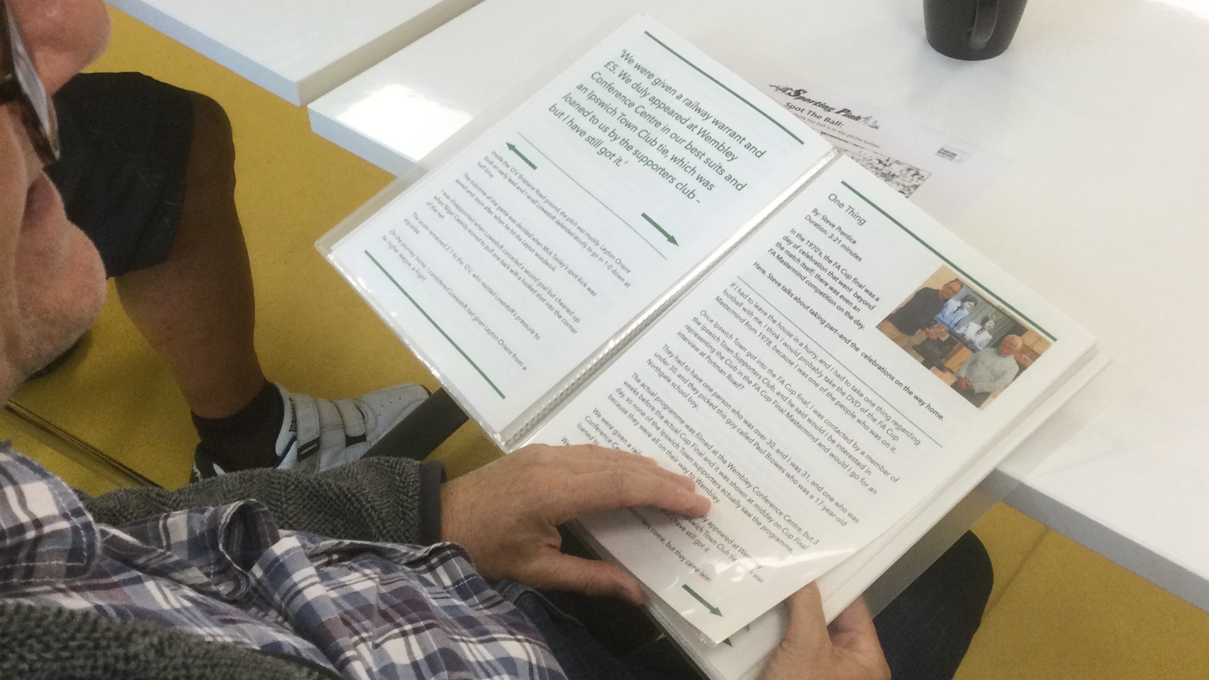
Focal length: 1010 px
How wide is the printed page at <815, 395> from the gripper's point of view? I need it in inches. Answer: about 6.8in
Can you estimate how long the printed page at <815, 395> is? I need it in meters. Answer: about 0.268m
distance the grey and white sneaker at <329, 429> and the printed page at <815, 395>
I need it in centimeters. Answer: about 77.7cm
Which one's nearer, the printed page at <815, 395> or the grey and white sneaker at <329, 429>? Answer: the printed page
